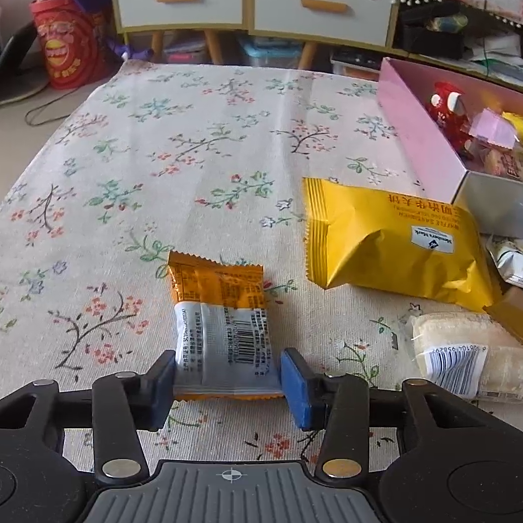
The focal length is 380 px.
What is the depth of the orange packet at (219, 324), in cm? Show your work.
Actual span ≈ 3.6 cm
Edge pixels: (176, 327), (267, 322)
Span in the image = √((267 - 176)² + (327 - 322)²) = 91 px
Depth = focal length · actual span / span in the image = 380 · 3.6 / 91 = 15.0 cm
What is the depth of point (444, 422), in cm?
7.8
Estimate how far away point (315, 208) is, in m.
0.188
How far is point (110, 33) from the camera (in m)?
1.029
